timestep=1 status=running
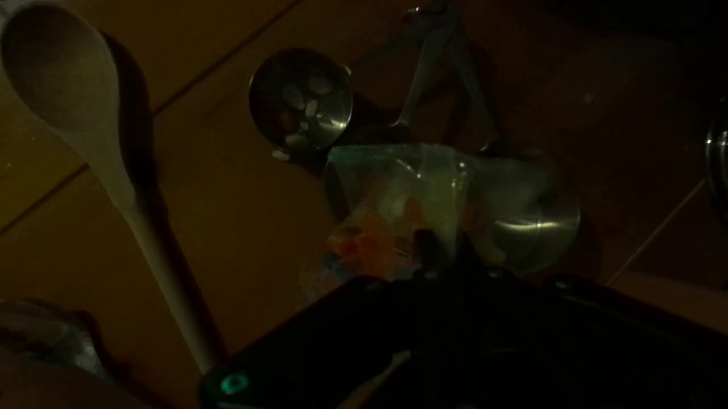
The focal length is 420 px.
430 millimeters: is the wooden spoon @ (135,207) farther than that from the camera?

No

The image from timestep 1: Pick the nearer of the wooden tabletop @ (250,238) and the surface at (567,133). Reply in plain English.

Of the wooden tabletop @ (250,238) and the surface at (567,133), the lower depth value goes to the wooden tabletop @ (250,238).

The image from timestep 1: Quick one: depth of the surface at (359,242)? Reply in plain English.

The surface at (359,242) sits 178 millimeters from the camera.

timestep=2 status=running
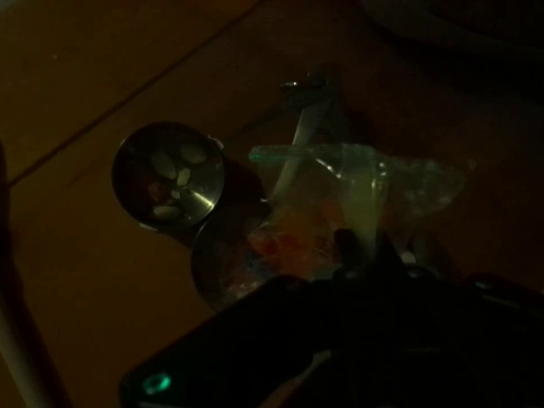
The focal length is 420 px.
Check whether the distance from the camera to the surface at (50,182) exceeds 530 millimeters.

No

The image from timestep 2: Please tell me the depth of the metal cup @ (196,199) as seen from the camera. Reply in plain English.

From where the picture was taken, the metal cup @ (196,199) is about 260 millimeters away.

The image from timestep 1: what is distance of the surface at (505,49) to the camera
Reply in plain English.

The surface at (505,49) appears at a camera distance of 308 millimeters.

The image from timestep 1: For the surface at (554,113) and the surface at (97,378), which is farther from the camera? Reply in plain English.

Checking the surface at (554,113) against the surface at (97,378), the farther from the camera turns out to be the surface at (554,113).

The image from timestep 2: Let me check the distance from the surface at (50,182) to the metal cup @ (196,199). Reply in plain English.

The vector from the surface at (50,182) to the metal cup @ (196,199) has a length of 84 millimeters.

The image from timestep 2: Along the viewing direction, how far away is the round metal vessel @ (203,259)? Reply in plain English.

The distance from the camera to the round metal vessel @ (203,259) is 249 millimeters.

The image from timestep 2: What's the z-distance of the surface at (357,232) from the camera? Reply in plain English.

The camera is separated from the surface at (357,232) by 162 millimeters.

